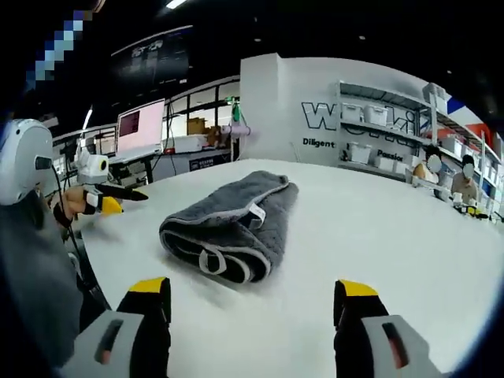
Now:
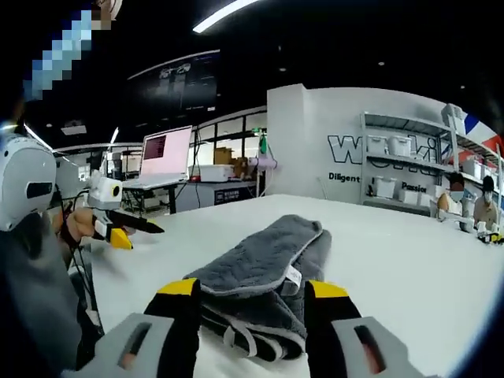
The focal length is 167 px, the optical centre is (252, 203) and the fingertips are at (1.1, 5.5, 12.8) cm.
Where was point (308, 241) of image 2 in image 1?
[273, 188]
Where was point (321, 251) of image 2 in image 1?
[286, 199]
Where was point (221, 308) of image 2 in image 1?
[196, 236]
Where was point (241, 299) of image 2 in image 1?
[211, 227]
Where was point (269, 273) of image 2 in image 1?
[236, 208]
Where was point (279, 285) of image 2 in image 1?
[244, 216]
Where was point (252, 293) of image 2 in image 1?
[219, 218]
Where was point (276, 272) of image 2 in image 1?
[241, 207]
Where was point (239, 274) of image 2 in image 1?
[209, 211]
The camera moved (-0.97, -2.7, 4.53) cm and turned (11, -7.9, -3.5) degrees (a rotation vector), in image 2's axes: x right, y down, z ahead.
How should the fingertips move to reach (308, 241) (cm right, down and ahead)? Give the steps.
Same point in image 1: (273, 188)
Lens distortion: small
Corrected for the turn = (273, 188) rotated by (-11, 7.9, 3.5) degrees = (297, 222)
Parallax in y = 222 - 241 = -19 px
Pixels from centre = 222 - 203 = 19 px
Depth = (focal length * move down - pixels from centre * move ahead) / parallax = (167 * (-2.7) - 19 * 4.53) / (-19) = (-450.9 - 86.07) / (-19) = -536.97 / (-19) = 28.3 cm
Right of the camera ~ 9.9 cm
Down from the camera ~ 6.8 cm
From the fingertips = (right, down, depth) - fingertips = (9.9, 6.8, 28.3) - (1.1, 5.5, 12.8) = (8.8, 1.3, 15.5) cm
Would closing now pinch that exact spot? no
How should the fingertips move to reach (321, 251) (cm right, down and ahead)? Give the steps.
Same point in image 1: (286, 199)
Lens distortion: too large to triangulate
Depth ~ 27.2 cm
Right of the camera ~ 12.3 cm
Down from the camera ~ 8.6 cm
From the fingertips = (right, down, depth) - fingertips = (12.3, 8.6, 27.2) - (1.1, 5.5, 12.8) = (11.2, 3.1, 14.4) cm
Would closing now pinch that exact spot? no
